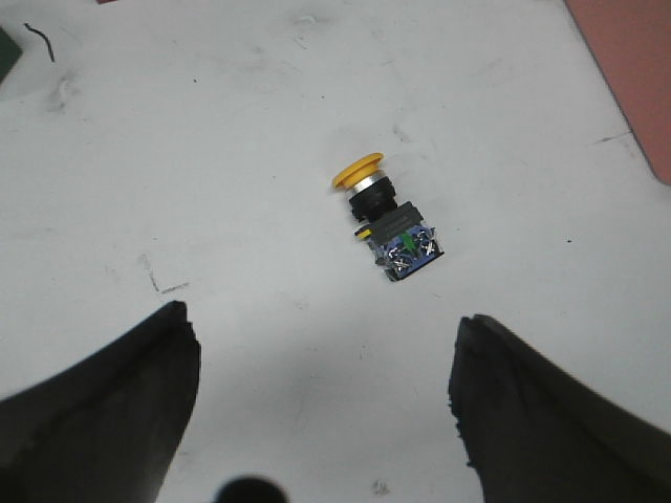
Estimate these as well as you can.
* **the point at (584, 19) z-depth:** 36.7 cm.
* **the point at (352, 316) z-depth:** 32.2 cm.
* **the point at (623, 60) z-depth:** 34.6 cm.
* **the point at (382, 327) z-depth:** 32.2 cm.
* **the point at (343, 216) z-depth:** 33.5 cm.
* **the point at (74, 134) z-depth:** 33.0 cm.
